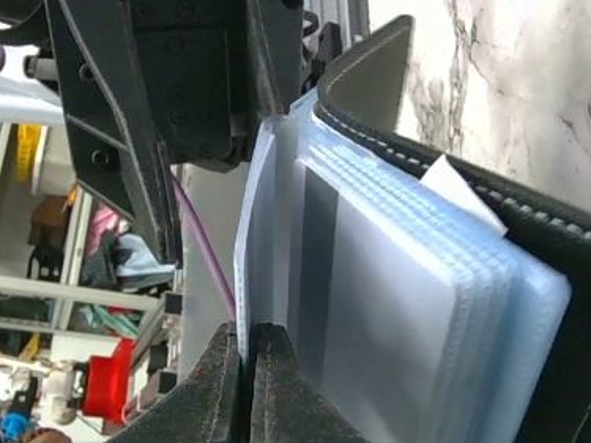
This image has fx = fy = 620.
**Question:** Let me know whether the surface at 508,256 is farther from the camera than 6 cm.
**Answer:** Yes

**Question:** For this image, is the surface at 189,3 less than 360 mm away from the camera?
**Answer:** Yes

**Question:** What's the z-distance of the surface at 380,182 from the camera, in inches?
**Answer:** I'd estimate 5.3 in.

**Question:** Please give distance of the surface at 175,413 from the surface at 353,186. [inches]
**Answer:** Around 2.6 in, point to point.

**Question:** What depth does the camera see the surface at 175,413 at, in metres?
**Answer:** Its depth is about 0.089 m.

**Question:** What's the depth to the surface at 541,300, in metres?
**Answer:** I'd estimate 0.106 m.

